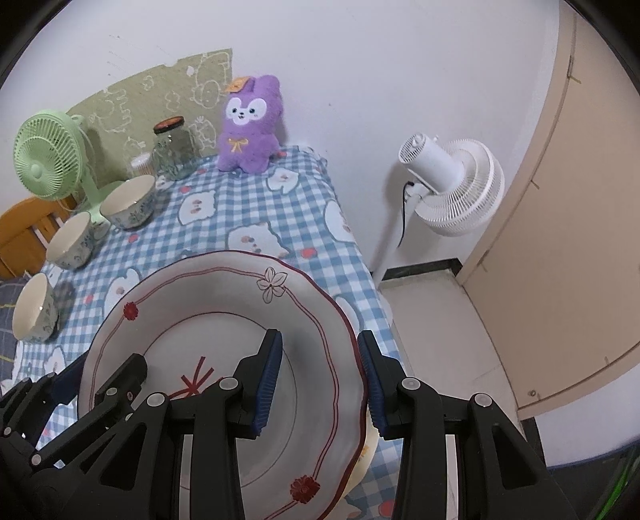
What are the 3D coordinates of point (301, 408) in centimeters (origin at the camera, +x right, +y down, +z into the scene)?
(-0.8, 6.4, 10.5)

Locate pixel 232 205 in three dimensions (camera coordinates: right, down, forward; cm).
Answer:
(-15.3, -12.3, 40.8)

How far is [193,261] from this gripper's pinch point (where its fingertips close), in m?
0.09

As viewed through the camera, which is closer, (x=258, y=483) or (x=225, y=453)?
(x=225, y=453)

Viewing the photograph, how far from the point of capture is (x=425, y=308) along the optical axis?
1.15m

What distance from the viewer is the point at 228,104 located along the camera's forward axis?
0.40m

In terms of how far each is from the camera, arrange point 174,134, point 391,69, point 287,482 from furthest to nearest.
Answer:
1. point 391,69
2. point 174,134
3. point 287,482

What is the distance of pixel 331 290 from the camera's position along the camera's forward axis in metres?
0.31

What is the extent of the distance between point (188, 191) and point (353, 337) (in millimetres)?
486

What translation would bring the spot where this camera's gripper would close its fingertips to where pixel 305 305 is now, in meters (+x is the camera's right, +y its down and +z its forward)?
(-0.007, -0.022, -0.010)

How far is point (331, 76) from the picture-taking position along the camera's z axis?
440 mm

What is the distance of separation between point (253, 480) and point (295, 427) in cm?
3.9

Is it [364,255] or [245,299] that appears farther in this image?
[364,255]

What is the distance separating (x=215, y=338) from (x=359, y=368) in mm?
86

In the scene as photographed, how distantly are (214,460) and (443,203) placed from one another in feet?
2.12

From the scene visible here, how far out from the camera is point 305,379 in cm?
11.1

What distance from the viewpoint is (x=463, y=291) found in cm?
121.5

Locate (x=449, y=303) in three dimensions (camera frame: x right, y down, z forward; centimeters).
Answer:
(69.6, 15.0, 116.8)

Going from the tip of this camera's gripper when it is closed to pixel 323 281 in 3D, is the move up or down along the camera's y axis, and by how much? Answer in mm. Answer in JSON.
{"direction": "up", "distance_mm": 28}

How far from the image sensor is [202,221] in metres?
0.38

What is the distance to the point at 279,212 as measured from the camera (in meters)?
0.40

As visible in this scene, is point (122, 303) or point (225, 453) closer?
point (225, 453)

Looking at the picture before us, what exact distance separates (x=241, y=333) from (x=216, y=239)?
0.27m

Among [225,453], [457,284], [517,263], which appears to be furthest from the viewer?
[457,284]

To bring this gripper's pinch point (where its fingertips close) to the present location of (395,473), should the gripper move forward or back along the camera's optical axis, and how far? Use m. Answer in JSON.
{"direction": "forward", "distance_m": 0.049}

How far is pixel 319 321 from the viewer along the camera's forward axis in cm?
11.4

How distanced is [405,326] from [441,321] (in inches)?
7.99
